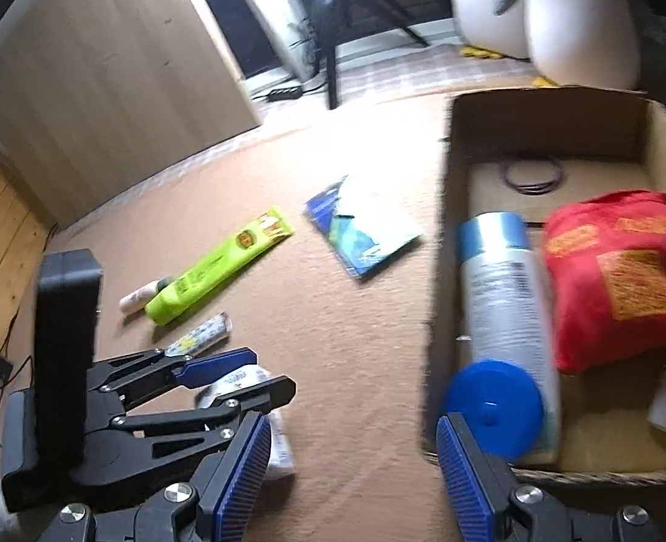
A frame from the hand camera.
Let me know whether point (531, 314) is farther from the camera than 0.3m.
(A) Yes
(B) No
(B) No
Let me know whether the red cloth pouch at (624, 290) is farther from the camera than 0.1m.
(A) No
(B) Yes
(B) Yes
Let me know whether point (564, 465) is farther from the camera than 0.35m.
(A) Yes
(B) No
(B) No
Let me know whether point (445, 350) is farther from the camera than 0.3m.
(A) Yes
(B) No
(B) No
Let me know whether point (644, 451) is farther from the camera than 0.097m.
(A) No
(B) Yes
(B) Yes
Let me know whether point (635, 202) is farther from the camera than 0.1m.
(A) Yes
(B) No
(A) Yes
